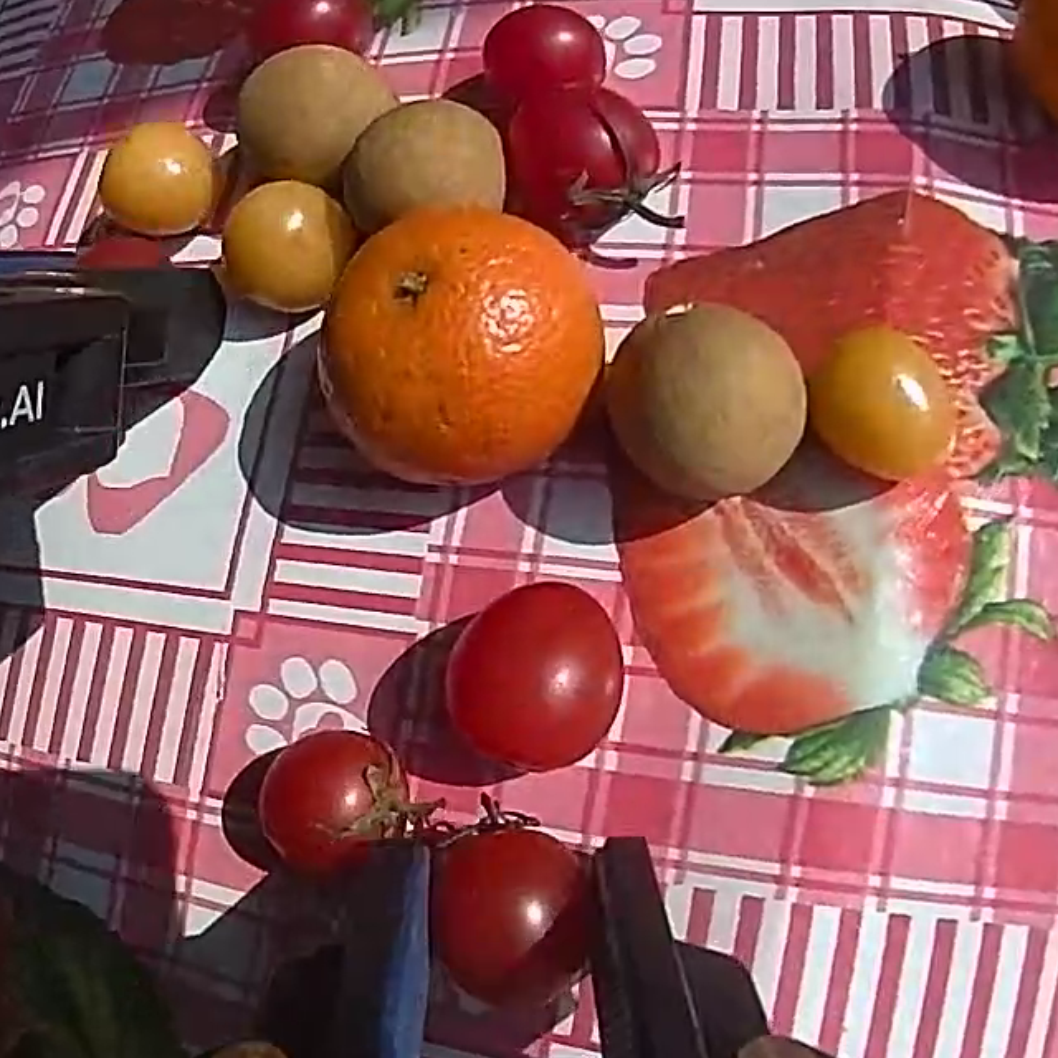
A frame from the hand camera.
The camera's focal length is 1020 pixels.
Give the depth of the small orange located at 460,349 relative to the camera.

12.1 cm

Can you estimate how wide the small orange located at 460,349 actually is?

3.6 cm

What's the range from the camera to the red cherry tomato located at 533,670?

12.4 cm

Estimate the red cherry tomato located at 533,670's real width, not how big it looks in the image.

2.2 cm

